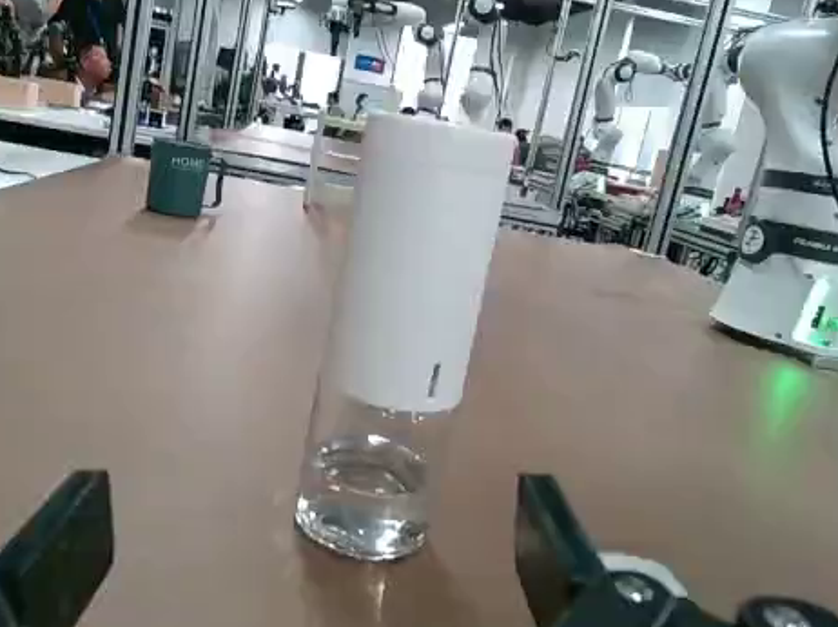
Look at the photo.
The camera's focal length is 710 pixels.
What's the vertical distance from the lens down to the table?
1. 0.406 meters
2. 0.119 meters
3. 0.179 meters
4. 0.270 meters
3. 0.179 meters
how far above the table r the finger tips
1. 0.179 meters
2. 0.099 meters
2. 0.099 meters
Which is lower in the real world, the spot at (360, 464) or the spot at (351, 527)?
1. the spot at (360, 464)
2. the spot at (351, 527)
2. the spot at (351, 527)
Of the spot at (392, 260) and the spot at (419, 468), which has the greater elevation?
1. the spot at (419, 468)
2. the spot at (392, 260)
2. the spot at (392, 260)
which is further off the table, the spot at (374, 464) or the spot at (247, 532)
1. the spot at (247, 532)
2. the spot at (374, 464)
2. the spot at (374, 464)
